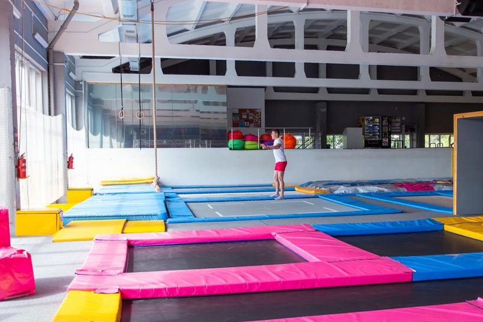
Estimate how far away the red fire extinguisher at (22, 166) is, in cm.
593.4
